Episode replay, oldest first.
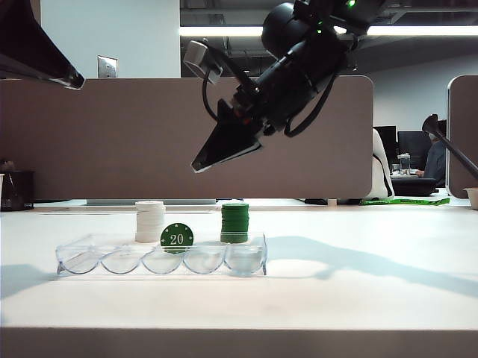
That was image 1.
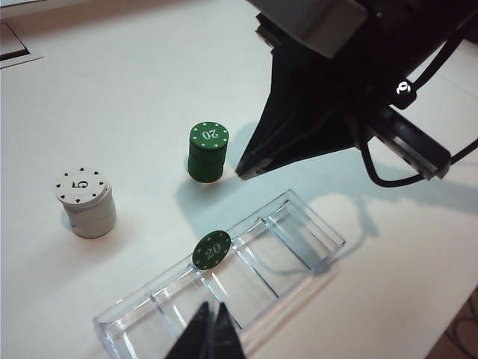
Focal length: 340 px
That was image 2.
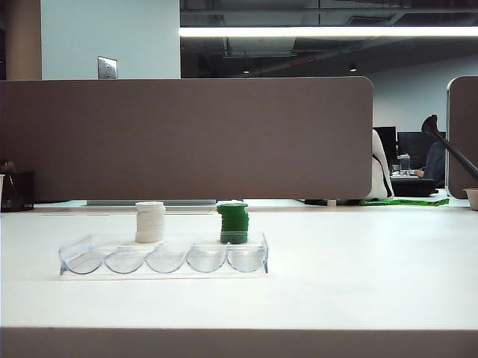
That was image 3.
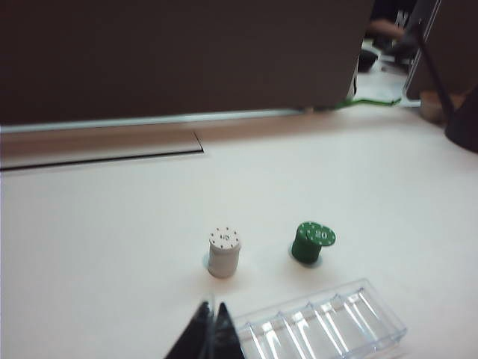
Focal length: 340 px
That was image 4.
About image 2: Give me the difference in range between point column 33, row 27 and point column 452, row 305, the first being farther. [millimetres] 188 mm.
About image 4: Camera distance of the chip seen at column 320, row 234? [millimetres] Its depth is about 448 mm.
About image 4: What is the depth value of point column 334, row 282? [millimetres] Its depth is about 451 mm.
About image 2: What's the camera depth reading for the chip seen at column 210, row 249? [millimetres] 285 mm, roughly.
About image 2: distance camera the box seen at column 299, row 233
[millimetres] I'd say 336 mm.
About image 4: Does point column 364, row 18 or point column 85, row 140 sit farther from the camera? I'd go with point column 364, row 18.
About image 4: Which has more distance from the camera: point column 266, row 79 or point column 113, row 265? Point column 266, row 79, it's more distant.
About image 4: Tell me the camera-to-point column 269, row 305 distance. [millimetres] Maybe 412 mm.
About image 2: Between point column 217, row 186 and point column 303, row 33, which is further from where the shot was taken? Point column 217, row 186 is further.
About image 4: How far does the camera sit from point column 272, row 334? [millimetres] Roughly 381 mm.
